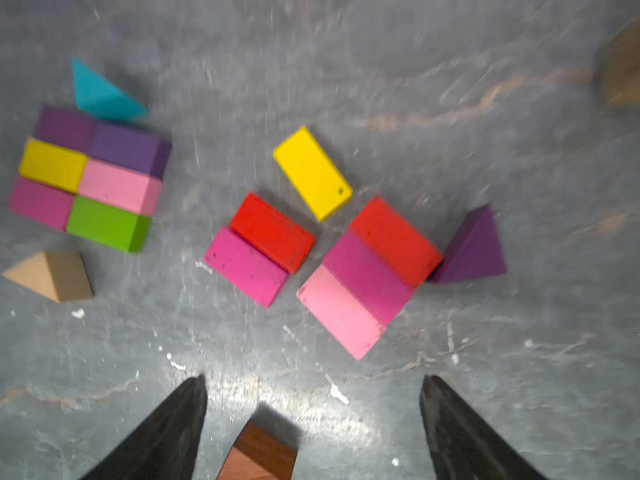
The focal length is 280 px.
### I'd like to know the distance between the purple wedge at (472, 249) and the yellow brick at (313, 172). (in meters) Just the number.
0.115

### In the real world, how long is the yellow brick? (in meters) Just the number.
0.062

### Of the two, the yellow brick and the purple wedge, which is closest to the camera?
purple wedge

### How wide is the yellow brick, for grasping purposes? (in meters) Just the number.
0.032

